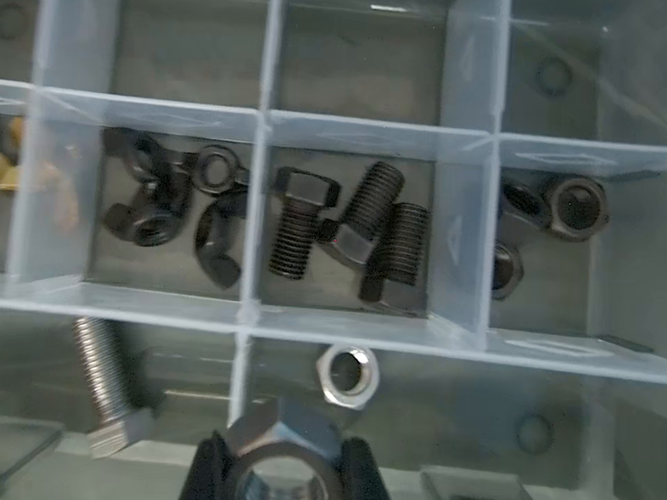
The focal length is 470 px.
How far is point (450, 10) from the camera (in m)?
0.201
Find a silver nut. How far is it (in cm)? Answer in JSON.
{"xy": [283, 487], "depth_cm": 7.9}
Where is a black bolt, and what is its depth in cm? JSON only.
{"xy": [307, 193], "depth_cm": 17.8}
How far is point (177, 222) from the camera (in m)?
0.194
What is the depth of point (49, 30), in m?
0.150
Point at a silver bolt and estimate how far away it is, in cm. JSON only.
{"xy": [126, 420], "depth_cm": 17.4}
